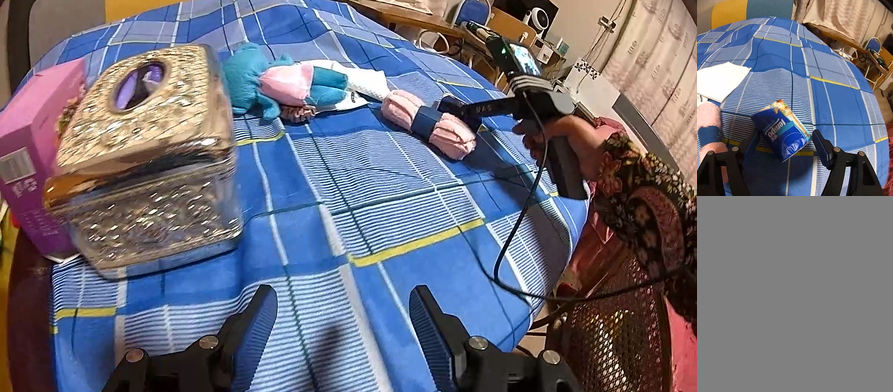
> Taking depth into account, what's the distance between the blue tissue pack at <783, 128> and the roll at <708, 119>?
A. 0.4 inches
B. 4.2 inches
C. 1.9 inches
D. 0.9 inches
B. 4.2 inches
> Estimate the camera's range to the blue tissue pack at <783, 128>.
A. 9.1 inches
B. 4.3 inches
B. 4.3 inches
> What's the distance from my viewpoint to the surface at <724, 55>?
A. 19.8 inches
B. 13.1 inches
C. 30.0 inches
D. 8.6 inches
D. 8.6 inches
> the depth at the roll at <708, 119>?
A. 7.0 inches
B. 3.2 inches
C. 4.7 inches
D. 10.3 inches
B. 3.2 inches
